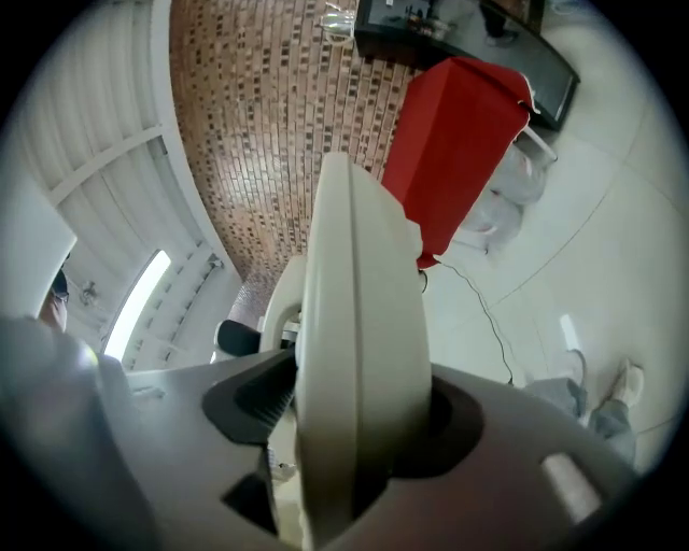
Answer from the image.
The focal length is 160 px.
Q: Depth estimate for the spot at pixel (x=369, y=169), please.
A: 1.215m
